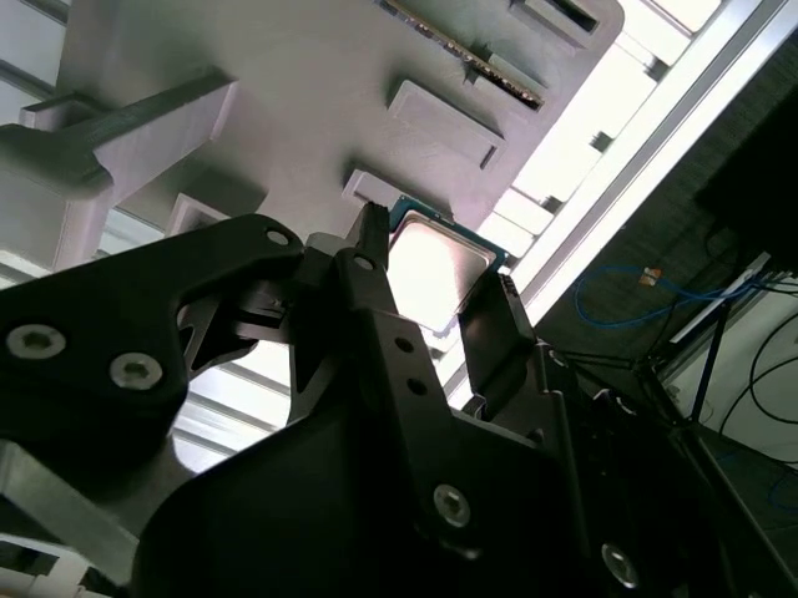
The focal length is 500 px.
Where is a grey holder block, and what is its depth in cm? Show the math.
Position in the image: (414, 105)
Edges: (395, 94), (499, 156)
Apparent size = √((499 − 395)² + (156 − 94)²) = 121 px
True size ≈ 5.8 cm
Distance from the camera = focal length × true size / apparent size = 500 × 5.8 / 121 = 24.0 cm
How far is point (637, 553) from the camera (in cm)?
7.0
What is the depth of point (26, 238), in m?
0.124
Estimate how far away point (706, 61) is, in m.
0.233
